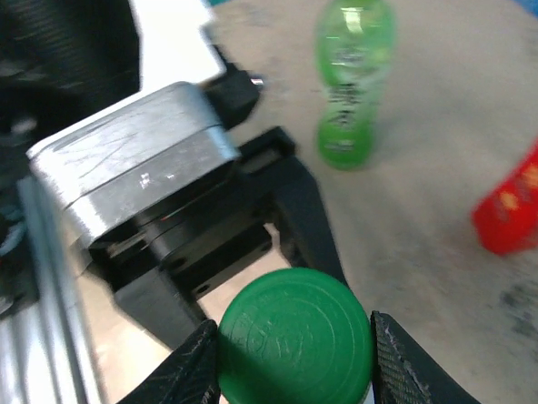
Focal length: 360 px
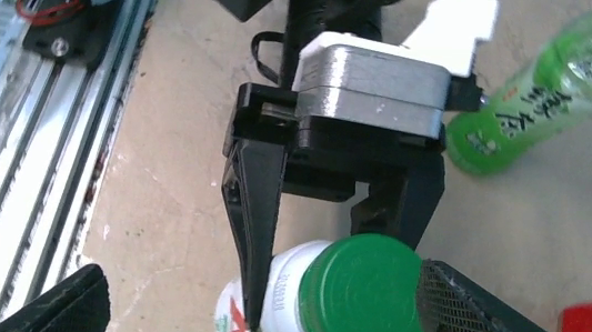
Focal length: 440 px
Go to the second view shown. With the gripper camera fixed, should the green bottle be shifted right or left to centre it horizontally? Left.
